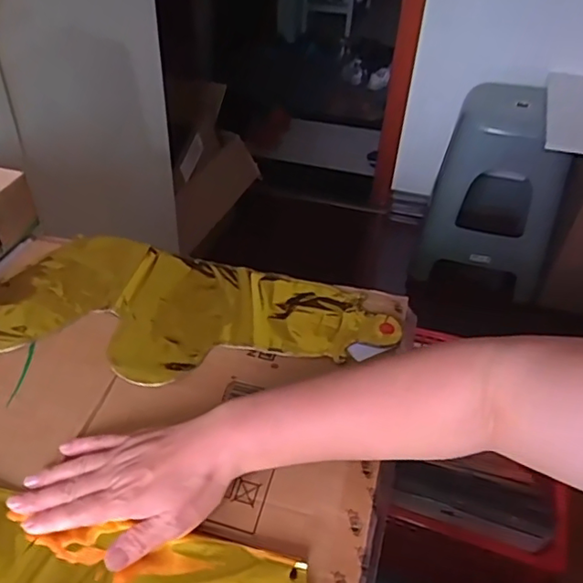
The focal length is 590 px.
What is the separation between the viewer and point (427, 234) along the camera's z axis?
2.137 metres

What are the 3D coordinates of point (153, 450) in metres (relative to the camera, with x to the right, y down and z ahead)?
(-0.102, 0.118, 0.415)

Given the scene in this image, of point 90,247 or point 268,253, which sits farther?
point 268,253

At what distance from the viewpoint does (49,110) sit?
1.193 m

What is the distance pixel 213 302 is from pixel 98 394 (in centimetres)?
16.9

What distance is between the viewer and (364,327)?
2.009ft

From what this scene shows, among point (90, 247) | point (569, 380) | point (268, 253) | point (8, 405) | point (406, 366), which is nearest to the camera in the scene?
point (569, 380)

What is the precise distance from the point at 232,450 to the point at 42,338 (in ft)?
0.875

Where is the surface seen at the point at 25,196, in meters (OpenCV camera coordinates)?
(-0.317, -0.109, 0.680)

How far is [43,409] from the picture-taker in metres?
0.490

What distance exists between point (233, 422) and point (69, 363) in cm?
21.0

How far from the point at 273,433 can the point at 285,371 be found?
15.6 centimetres

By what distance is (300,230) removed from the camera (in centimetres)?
214.7

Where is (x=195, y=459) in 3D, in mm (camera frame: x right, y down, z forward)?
(-70, 121, 405)

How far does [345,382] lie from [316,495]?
4.04 inches

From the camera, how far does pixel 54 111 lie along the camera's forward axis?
1199 millimetres

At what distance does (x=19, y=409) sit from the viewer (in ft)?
1.614

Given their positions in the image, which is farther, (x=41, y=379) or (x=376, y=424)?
(x=41, y=379)

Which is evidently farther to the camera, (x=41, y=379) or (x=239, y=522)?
(x=41, y=379)

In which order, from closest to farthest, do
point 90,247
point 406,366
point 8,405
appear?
point 406,366 < point 8,405 < point 90,247

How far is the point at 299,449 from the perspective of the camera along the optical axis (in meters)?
0.414

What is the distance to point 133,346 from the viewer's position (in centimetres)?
55.9
